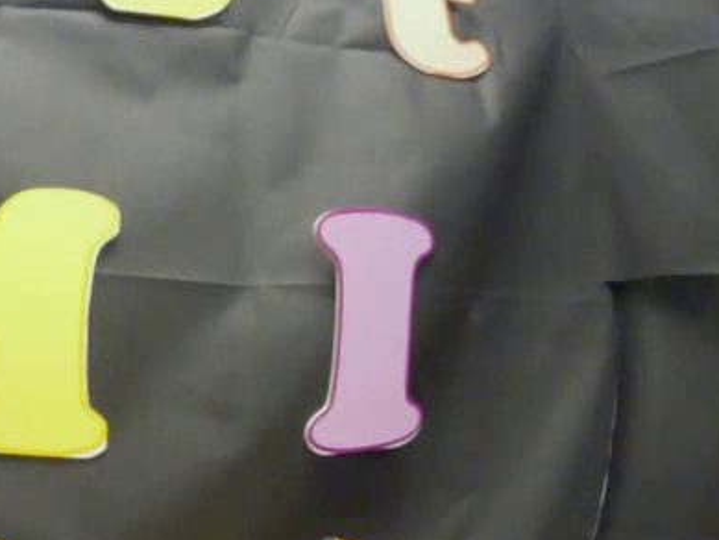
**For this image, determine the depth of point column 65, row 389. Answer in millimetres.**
571

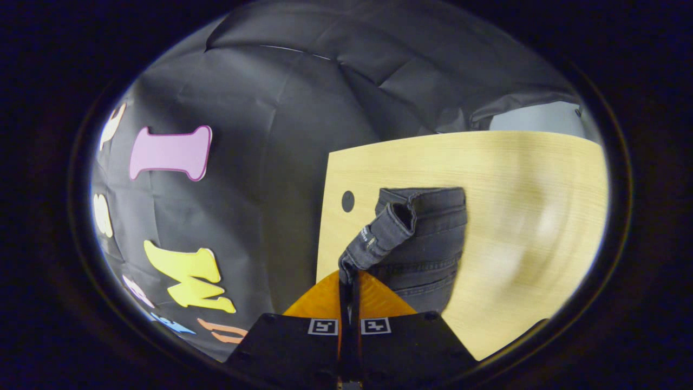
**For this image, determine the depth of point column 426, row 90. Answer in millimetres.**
601

